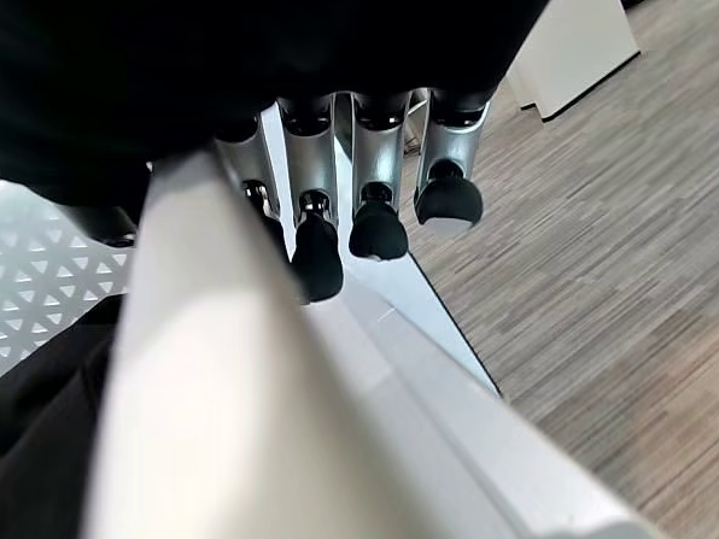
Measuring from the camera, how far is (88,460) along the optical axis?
0.129m

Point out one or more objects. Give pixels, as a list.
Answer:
- white cabinet (574, 35)

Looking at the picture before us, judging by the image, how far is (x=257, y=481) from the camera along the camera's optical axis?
6.3 centimetres

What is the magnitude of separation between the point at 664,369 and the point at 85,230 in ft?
3.474

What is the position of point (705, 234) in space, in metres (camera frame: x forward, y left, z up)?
(1.051, -0.909, 0.091)

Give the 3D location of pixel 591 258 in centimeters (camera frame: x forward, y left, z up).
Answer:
(120.8, -70.8, 3.2)

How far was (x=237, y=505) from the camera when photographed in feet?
0.199

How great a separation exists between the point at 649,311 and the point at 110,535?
117.4cm

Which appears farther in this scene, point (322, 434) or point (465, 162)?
point (465, 162)

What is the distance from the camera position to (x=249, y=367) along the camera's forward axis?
0.074 metres

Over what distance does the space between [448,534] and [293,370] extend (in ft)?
0.334

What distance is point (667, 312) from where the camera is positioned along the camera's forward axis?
36.92 inches

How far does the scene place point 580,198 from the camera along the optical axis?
1463mm

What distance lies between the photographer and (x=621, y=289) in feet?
3.478

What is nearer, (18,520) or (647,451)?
(18,520)

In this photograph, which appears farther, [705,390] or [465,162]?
[705,390]

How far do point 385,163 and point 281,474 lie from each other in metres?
0.096

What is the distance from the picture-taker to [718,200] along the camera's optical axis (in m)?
1.113
